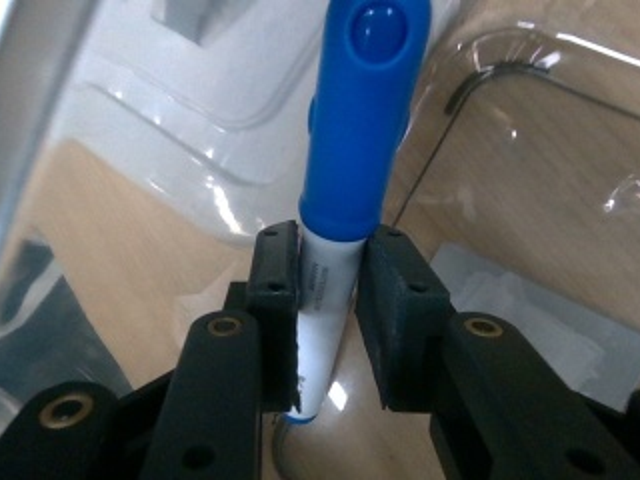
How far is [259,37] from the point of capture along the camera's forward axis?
158 mm

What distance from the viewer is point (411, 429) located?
0.157 m

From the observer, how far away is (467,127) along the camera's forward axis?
0.499ft

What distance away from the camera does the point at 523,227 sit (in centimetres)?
14.9

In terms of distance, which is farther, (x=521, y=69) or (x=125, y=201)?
(x=125, y=201)

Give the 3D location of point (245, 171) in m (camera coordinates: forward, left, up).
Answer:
(0.162, 0.028, 0.026)

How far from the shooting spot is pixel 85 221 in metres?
0.181

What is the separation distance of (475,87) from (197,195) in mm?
107

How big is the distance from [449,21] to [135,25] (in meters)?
0.120

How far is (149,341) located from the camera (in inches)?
6.99

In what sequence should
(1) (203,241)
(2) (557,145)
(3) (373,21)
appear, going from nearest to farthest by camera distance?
1. (3) (373,21)
2. (2) (557,145)
3. (1) (203,241)

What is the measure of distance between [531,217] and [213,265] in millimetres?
115

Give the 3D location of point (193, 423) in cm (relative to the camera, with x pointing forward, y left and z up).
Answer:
(5.1, 1.5, -2.2)

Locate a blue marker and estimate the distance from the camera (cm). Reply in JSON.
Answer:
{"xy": [357, 151], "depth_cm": 8.2}

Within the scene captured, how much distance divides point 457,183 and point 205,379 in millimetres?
119

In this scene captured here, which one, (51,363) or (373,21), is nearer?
(373,21)

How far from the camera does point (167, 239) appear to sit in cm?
17.4

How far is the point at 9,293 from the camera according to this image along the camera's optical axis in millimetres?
191
